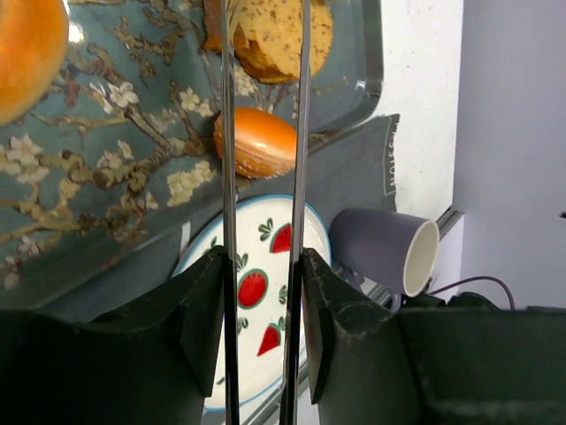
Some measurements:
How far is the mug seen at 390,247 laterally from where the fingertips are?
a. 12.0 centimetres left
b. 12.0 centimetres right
b. 12.0 centimetres right
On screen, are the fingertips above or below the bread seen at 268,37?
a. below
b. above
a. below
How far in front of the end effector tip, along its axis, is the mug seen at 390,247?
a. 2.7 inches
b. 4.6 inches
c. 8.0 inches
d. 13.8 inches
b. 4.6 inches
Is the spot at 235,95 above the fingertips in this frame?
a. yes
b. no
a. yes
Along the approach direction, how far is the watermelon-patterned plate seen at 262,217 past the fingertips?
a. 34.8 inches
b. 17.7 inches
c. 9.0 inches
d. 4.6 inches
d. 4.6 inches
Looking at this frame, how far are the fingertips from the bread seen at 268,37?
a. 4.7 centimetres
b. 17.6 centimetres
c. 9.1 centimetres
b. 17.6 centimetres
